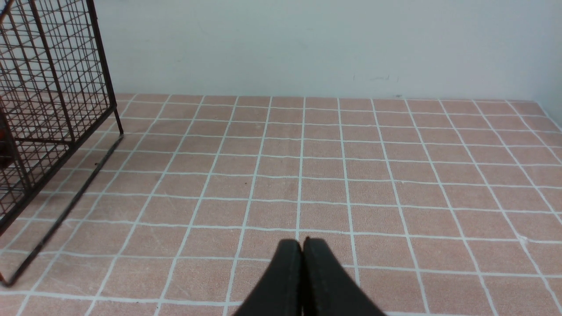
Prompt: Checking: how far is the point at (221,217) from my camera right now? No need to be exact.
Response: About 43 cm

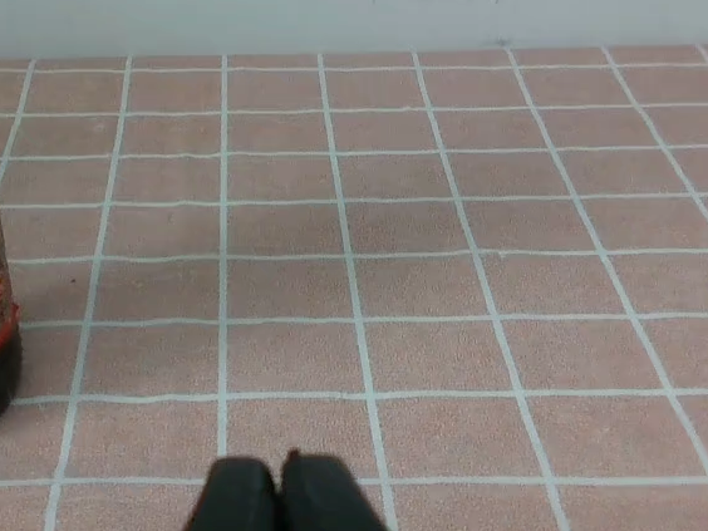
Prompt: Checking: how far is the point at (650,79) from my camera right now? No need to be exact.
Response: About 65 cm

